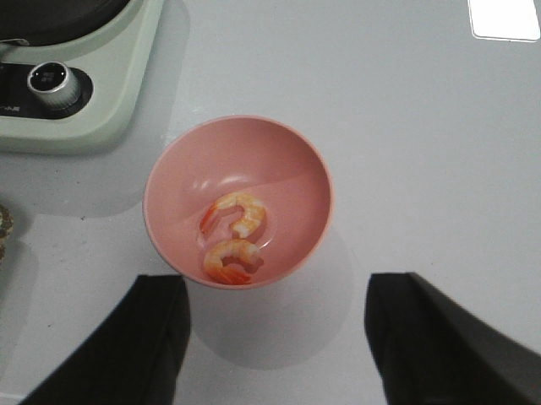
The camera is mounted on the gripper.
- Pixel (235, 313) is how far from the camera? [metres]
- 0.321 metres
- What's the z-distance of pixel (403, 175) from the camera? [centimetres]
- 36.9 centimetres
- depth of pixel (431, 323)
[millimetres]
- 90 millimetres
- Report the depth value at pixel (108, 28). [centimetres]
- 36.1 centimetres
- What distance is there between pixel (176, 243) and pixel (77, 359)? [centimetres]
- 23.3 centimetres
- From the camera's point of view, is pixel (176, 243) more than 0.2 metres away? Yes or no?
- Yes
